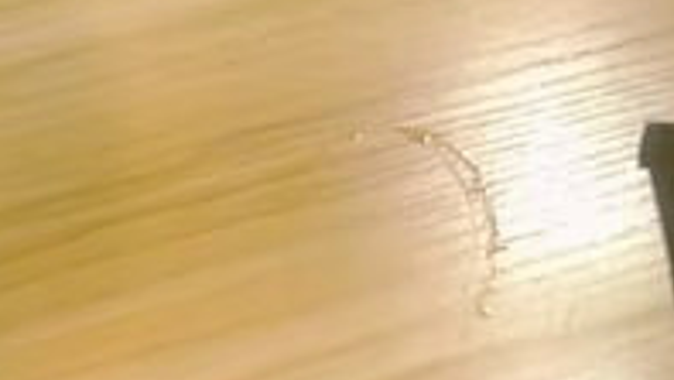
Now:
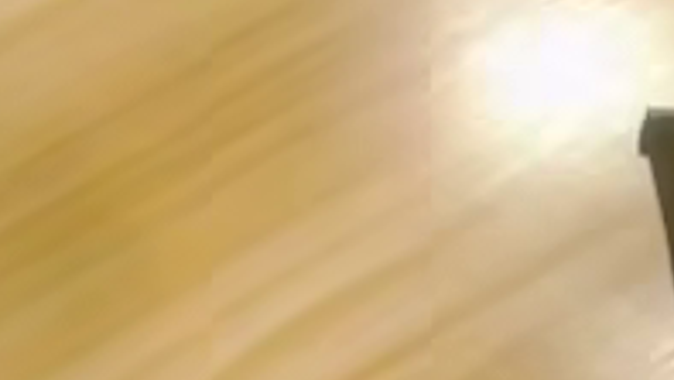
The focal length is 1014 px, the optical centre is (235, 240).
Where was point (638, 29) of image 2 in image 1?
out of view
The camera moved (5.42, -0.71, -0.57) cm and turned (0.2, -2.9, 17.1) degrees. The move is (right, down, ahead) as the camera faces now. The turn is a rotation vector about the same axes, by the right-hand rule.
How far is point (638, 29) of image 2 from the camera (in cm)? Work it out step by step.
Match in image 1: out of view, so can't triangulate
Estimated depth ≈ 25.4 cm
